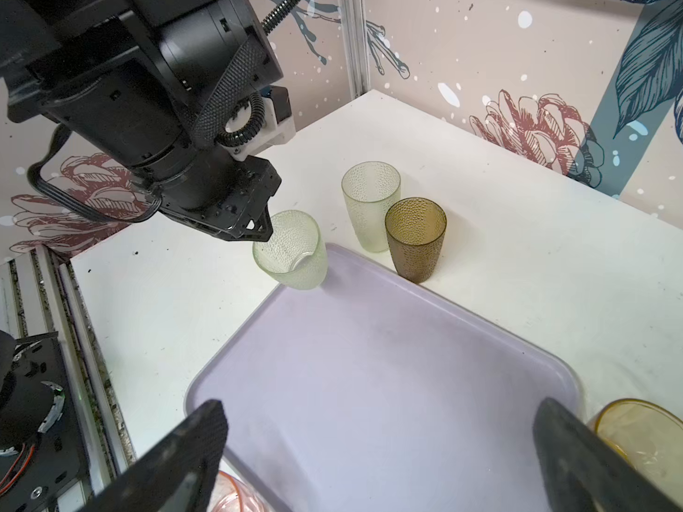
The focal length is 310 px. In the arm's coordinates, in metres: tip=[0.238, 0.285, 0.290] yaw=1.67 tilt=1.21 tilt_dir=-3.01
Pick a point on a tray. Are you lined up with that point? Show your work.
Tray: at (380, 395)
Where the gripper would land if it went straight down: (399, 500)
Error right in the image: about -0.018 m
Error up in the image: about 0.088 m
Image right, in the arm's axes = (cos(yaw), sin(yaw)) = (cos(1.67), sin(1.67)) = (-0.099, 0.995)
Image up, in the arm's axes = (-sin(yaw), cos(yaw)) = (-0.995, -0.099)
Move = error right * image right + error up * image up = -0.018 * (-0.099, 0.995) + 0.088 * (-0.995, -0.099) = (-0.086, -0.027) m
New position = tip + move = (0.238, 0.285) + (-0.086, -0.027) = (0.152, 0.258) m
Length of the move = sqrt((-0.086)^2 + (-0.027)^2) = 0.090 m
Lined up (within 0.02 m)? 0.090 >= 0.02, so no
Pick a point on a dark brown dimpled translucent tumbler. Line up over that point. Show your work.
Dark brown dimpled translucent tumbler: at (414, 218)
Where the gripper would land if it went straight down: (399, 500)
Error right in the image: about 0.035 m
Error up in the image: about 0.282 m
Image right, in the arm's axes = (cos(yaw), sin(yaw)) = (cos(1.67), sin(1.67)) = (-0.099, 0.995)
Image up, in the arm's axes = (-sin(yaw), cos(yaw)) = (-0.995, -0.099)
Move = error right * image right + error up * image up = 0.035 * (-0.099, 0.995) + 0.282 * (-0.995, -0.099) = (-0.284, 0.007) m
New position = tip + move = (0.238, 0.285) + (-0.284, 0.007) = (-0.046, 0.292) m
Length of the move = sqrt((-0.284)^2 + 0.007^2) = 0.284 m
Lined up before moving (within 0.02 m)? 0.284 >= 0.02, so no
